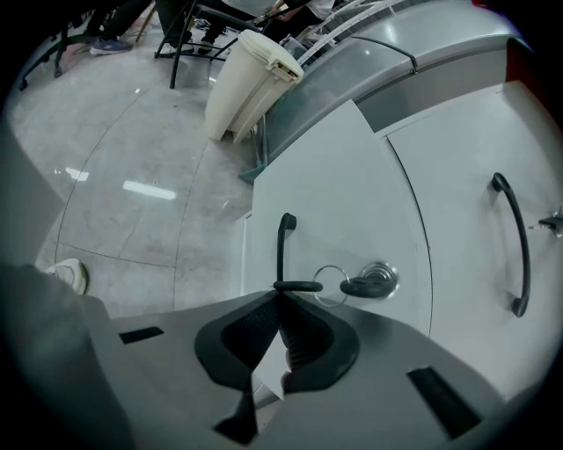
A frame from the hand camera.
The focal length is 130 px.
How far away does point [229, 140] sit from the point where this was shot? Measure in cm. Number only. 49.8
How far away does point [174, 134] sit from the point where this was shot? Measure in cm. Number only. 34.8
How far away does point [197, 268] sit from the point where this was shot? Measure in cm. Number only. 33.4
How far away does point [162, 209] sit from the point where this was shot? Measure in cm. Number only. 30.1
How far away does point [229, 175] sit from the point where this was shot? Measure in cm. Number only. 46.7
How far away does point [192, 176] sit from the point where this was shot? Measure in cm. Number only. 37.6
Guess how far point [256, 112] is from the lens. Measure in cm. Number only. 38.5
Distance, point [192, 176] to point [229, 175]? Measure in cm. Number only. 13.5
